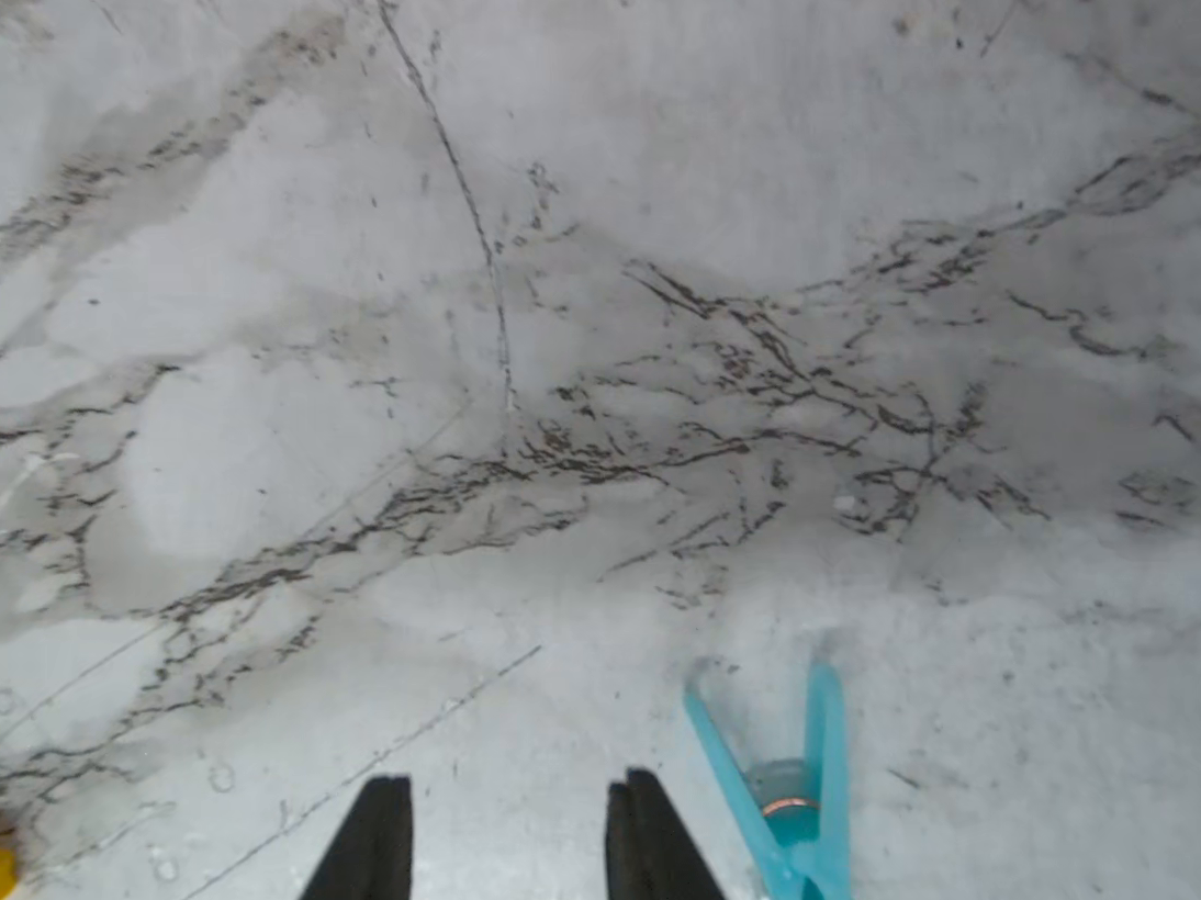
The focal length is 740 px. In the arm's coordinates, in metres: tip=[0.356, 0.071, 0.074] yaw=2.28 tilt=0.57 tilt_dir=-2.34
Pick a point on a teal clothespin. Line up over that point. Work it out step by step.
Teal clothespin: at (787, 805)
Going straight down, the gripper lands at: (530, 692)
Error right in the image ≈ 0.052 m
Error up in the image ≈ -0.019 m
Image right, in the arm's axes = (cos(yaw), sin(yaw)) = (cos(2.28), sin(2.28)) = (-0.651, 0.759)
Image up, in the arm's axes = (-sin(yaw), cos(yaw)) = (-0.759, -0.651)
Move = error right * image right + error up * image up = 0.052 * (-0.651, 0.759) + (-0.019) * (-0.759, -0.651) = (-0.019, 0.052) m
Goal = tip + move = (0.356, 0.071) + (-0.019, 0.052) = (0.337, 0.123) m
Distance to move = sqrt((-0.019)^2 + 0.052^2) = 0.055 m
Lined up already (within 0.02 m)? 0.055 >= 0.02, so no
